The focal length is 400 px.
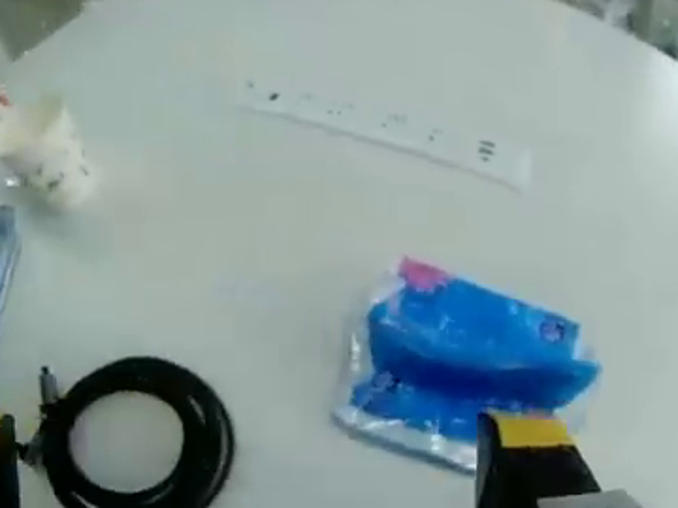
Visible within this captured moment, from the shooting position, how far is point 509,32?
46.2cm

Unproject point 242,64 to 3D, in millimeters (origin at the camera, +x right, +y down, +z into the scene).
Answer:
(-95, -203, 384)

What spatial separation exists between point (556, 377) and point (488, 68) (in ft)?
1.143

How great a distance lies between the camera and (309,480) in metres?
0.180

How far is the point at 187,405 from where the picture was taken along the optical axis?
190 mm

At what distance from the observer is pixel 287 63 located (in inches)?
15.08

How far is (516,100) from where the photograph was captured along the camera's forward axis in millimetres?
363

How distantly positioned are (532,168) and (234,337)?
10.66 inches

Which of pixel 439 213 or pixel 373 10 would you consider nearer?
pixel 439 213

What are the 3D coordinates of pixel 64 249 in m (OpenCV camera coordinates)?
(-0.202, -0.003, 0.247)

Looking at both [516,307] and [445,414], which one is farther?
[516,307]

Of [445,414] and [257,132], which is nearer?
[445,414]

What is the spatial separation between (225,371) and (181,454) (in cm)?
5.3

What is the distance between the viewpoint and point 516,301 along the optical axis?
227 mm

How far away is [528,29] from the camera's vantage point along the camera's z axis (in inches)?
18.82

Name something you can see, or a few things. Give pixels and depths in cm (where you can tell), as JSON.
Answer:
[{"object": "blue tissue pack", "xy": [464, 358], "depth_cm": 18.6}, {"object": "white power strip", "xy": [387, 125], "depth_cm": 32.8}, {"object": "round white table", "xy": [253, 236], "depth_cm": 26.1}, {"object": "black cable coil", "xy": [132, 443]}]

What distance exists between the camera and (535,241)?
26.7 centimetres

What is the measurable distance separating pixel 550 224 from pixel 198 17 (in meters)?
0.502
